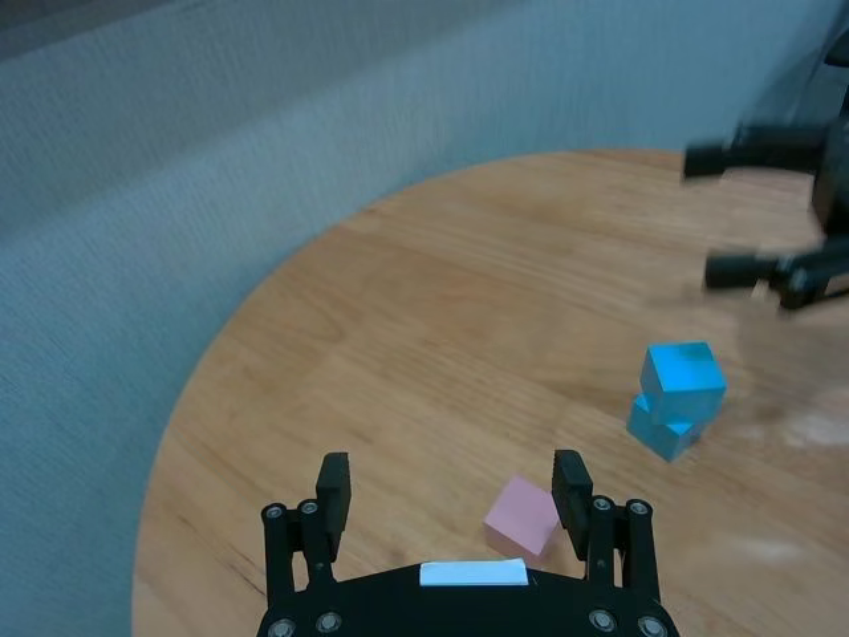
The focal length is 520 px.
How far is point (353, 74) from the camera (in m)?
0.434
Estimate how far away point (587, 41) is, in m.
0.600
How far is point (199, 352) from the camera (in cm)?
47.1
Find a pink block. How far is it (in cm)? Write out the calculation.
Position in the image: (522, 518)
Opposite edges: (492, 505), (553, 537)
Span in the image = sqrt((553 - 492)**2 + (537 - 505)**2) = 69 px
Real span ~ 3.2 cm
Depth = focal length * real span / span in the image = 520 * 3.2 / 69 = 24.1 cm
